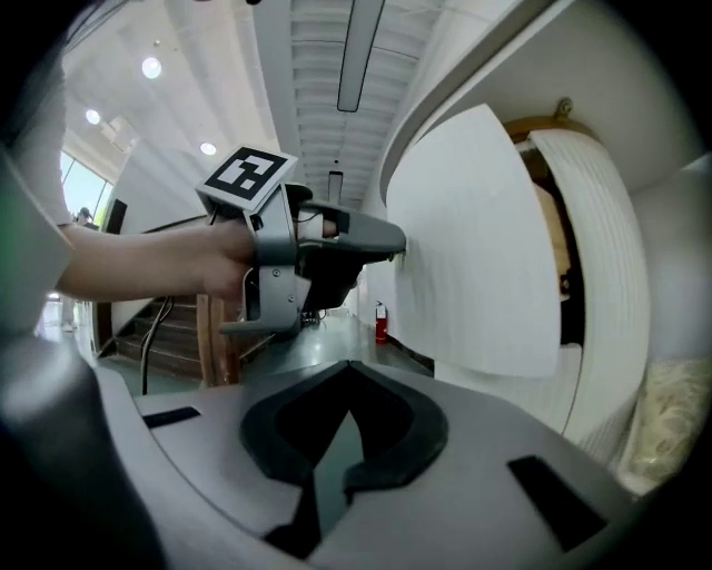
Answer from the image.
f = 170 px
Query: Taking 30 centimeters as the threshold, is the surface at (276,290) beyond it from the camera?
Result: No
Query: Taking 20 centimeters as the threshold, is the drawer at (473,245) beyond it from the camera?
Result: No
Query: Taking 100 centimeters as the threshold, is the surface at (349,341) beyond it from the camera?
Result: Yes
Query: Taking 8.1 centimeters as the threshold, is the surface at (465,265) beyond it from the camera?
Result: Yes
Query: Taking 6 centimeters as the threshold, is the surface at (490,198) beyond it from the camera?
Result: Yes
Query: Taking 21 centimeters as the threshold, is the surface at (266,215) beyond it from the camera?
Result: No
